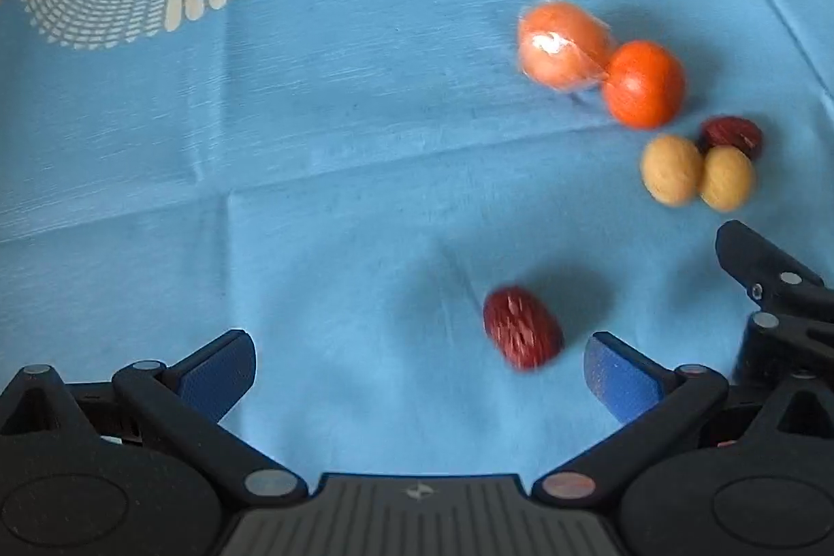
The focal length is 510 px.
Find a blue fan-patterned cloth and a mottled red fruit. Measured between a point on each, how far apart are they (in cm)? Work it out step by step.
Blue fan-patterned cloth: at (208, 79), depth ≈ 22.8 cm
Mottled red fruit: at (523, 328), depth ≈ 16.5 cm
Difference across the image ≈ 17.5 cm
Depth difference = 22.8 − 16.5 = 6.3 cm
Distance = √(difference across the image² + depth difference²) = √(17.5² + 6.3²) = 18.6 cm
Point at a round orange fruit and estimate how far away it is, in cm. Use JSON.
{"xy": [643, 85], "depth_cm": 18.4}
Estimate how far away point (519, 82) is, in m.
0.219
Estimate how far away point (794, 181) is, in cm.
19.4
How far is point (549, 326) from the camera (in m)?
0.167
